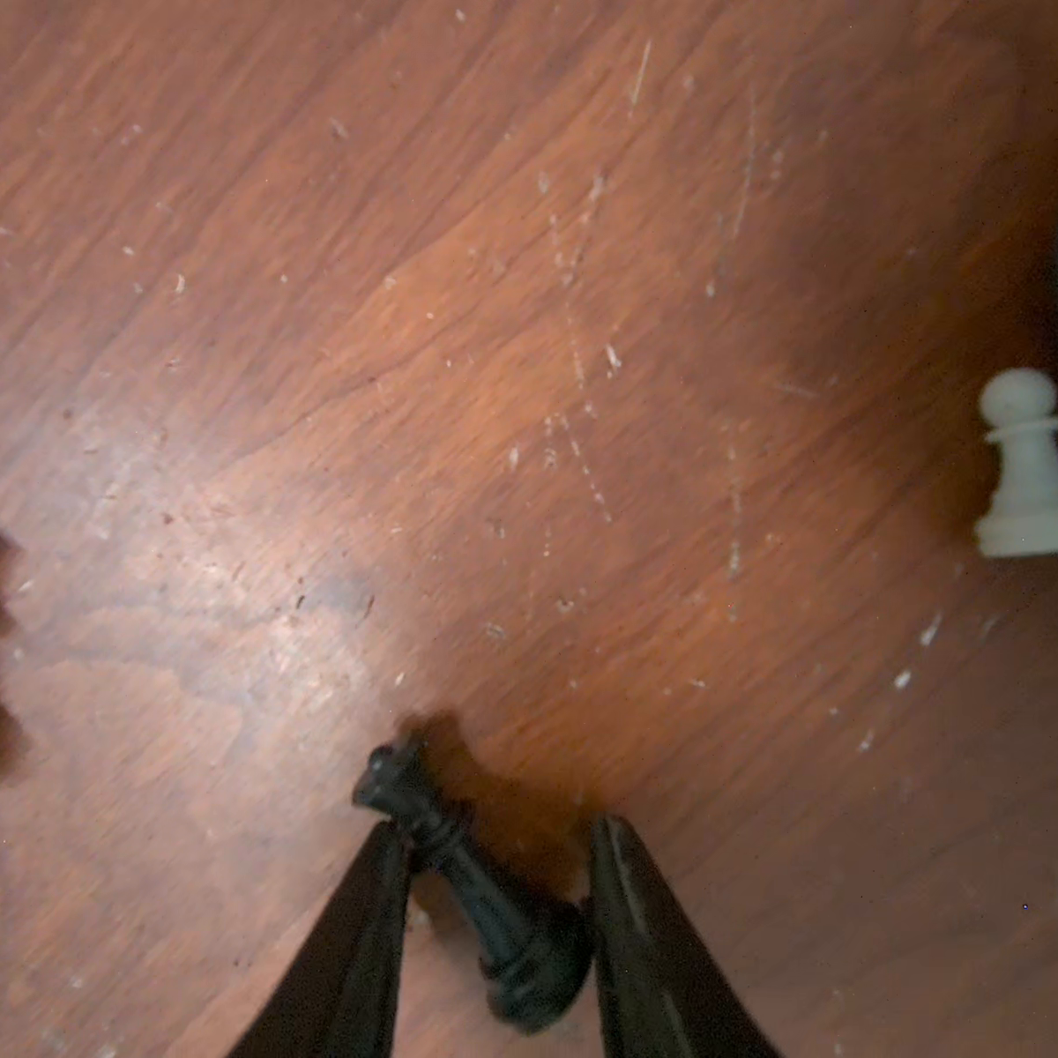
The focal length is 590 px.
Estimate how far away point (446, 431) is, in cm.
9.1
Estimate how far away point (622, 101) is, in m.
0.085
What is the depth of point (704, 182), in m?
0.086
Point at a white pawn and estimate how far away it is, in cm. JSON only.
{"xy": [1048, 516], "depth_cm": 8.0}
